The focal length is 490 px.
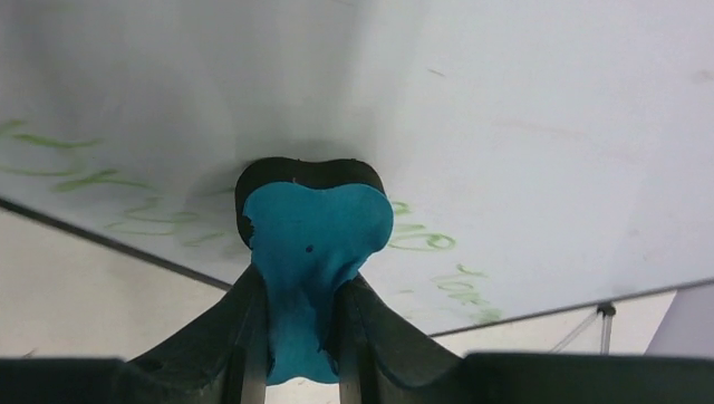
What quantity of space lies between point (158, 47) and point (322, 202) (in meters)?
0.05

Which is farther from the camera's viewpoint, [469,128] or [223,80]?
[469,128]

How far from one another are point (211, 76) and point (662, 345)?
74.8 centimetres

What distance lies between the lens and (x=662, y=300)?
2.016 ft

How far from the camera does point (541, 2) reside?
105 mm

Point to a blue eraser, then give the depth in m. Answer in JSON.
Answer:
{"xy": [314, 246], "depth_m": 0.117}

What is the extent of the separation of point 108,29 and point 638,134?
14.4 centimetres

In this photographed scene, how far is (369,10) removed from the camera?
0.333 feet

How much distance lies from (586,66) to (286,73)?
7.3 centimetres

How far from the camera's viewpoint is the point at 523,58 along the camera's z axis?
118mm

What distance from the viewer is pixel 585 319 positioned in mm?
501

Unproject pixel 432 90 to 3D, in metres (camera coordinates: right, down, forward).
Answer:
(0.018, -0.027, 0.121)

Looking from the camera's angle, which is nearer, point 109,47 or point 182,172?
point 109,47

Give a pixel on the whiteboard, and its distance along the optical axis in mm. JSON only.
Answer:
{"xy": [524, 78], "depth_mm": 123}

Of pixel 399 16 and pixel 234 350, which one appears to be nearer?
pixel 234 350

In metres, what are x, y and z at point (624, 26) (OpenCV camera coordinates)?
(0.060, -0.039, 0.114)

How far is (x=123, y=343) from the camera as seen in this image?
0.21 meters

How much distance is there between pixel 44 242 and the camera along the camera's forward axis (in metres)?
0.17

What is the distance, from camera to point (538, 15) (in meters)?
0.11
